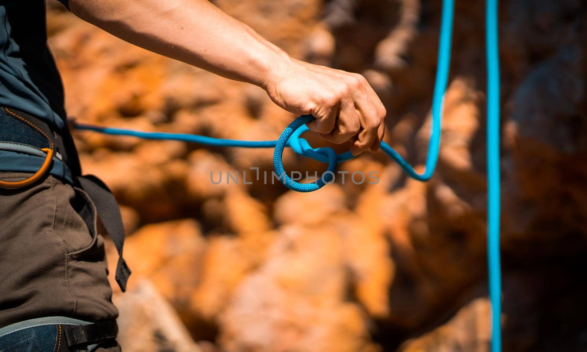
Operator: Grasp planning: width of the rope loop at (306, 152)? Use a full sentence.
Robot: The physical width of the rope loop at (306, 152) comes out to 2.7 inches.
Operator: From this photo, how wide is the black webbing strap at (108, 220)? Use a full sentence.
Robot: The real width of the black webbing strap at (108, 220) is roughly 0.9 inches.
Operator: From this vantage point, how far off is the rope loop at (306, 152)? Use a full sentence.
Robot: The range from the camera to the rope loop at (306, 152) is 25.2 inches.
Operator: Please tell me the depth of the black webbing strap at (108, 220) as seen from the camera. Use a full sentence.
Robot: The camera is separated from the black webbing strap at (108, 220) by 26.9 inches.
